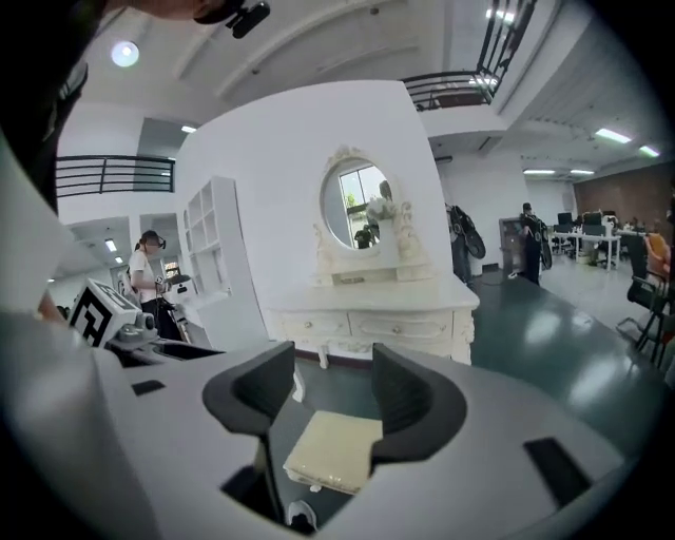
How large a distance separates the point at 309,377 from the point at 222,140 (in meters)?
2.705

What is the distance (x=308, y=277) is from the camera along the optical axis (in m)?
1.174

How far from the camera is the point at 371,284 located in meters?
0.858

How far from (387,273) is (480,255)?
2.307m

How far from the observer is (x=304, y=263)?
1164 millimetres

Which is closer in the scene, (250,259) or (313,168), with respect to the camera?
(313,168)

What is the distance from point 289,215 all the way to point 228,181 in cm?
84.2

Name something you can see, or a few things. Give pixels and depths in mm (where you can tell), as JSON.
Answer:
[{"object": "person", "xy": [148, 269]}, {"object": "table", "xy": [369, 322], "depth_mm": 611}, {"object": "stool", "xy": [335, 448]}]

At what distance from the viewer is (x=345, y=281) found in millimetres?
989

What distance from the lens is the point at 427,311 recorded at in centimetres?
48.5

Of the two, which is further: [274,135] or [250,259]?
[250,259]

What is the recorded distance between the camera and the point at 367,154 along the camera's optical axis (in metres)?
0.822

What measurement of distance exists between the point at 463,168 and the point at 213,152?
396.5 centimetres

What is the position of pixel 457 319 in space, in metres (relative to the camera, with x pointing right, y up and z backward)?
(0.425, -0.179, -0.458)

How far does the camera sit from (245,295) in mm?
1398

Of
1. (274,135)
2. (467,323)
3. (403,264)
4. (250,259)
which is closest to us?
(467,323)

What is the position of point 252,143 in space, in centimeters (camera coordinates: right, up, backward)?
(-76.9, 116.2, -117.1)

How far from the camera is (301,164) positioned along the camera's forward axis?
100.8 centimetres
